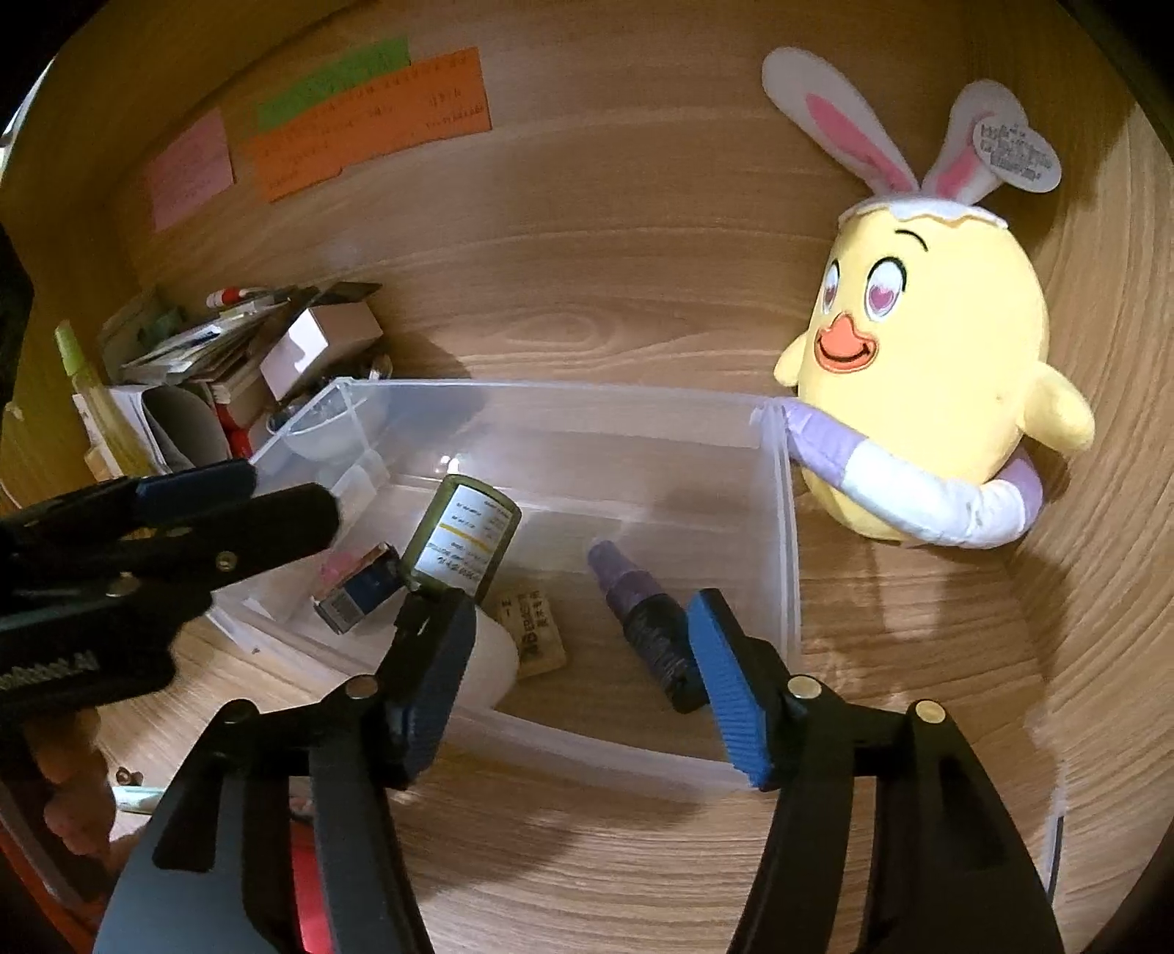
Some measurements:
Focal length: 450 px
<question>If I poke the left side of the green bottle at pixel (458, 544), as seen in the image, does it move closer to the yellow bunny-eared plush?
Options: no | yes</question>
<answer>yes</answer>
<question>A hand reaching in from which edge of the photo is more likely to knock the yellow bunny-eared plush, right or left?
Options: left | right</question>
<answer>right</answer>
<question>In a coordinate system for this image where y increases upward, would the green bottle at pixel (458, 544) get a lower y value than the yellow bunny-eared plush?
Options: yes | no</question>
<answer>yes</answer>
